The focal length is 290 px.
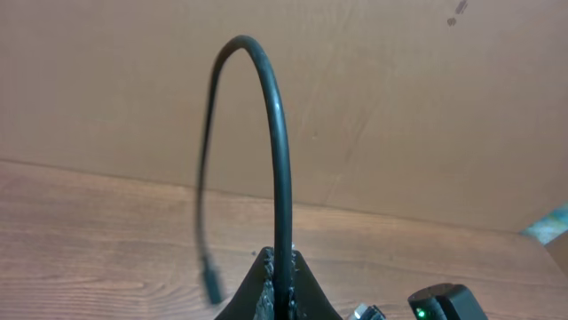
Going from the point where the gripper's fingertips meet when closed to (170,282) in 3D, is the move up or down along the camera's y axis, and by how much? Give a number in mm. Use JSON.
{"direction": "down", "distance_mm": 207}

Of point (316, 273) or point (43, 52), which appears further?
point (316, 273)

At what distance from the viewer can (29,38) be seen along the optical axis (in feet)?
1.645

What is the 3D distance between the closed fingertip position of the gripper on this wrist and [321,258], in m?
0.634

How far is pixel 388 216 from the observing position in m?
0.843

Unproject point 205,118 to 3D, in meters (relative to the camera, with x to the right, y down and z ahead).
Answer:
(-0.170, -0.089, 0.616)

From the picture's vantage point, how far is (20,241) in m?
0.553

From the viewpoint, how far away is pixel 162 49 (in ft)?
1.701

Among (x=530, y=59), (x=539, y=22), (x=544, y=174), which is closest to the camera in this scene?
(x=539, y=22)

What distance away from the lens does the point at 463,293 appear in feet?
1.060

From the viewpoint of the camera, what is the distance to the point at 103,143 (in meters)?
0.650

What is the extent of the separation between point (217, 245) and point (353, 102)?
1.413ft

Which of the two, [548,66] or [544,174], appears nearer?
[548,66]

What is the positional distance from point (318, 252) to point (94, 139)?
1.897 feet

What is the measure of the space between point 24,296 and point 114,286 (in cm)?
13.7

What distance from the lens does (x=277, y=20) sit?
0.495 meters

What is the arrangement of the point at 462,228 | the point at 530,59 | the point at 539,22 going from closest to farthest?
the point at 539,22 → the point at 530,59 → the point at 462,228

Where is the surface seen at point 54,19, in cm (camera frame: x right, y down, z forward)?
(-38.9, -23.8, 48.2)

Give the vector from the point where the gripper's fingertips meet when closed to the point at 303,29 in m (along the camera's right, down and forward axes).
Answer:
(0.033, -0.263, 0.409)

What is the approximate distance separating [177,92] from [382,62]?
0.404 metres

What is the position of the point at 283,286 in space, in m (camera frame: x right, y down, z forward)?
(0.000, 0.033, 0.076)

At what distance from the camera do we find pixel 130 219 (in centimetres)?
64.1

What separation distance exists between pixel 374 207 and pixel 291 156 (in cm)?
31.3

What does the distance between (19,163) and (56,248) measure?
269 millimetres

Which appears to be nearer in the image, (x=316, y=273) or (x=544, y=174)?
(x=316, y=273)

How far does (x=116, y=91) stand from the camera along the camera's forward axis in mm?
568

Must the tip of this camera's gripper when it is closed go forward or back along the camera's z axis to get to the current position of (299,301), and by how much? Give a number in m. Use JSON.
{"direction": "back", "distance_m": 0.035}
